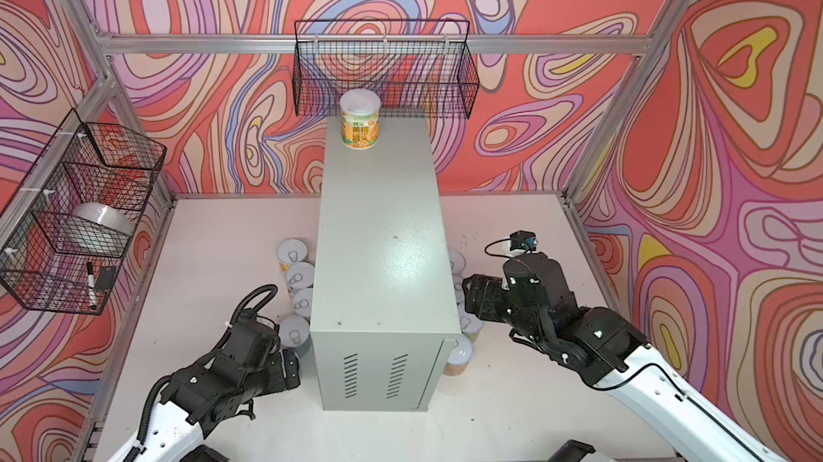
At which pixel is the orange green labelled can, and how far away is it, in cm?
(457, 365), 85.2 cm
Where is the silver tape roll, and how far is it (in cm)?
(98, 227), 71.5 cm
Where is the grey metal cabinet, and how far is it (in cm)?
(385, 321), 58.8 cm
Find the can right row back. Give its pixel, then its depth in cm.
(458, 263), 101.4 cm
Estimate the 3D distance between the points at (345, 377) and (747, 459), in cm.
49.8
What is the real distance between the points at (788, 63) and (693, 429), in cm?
60.7
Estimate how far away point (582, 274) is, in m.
1.078
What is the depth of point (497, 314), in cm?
66.0
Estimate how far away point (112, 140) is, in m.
0.965
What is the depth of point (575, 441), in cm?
69.5
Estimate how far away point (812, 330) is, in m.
0.618
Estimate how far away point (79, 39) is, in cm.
87.6
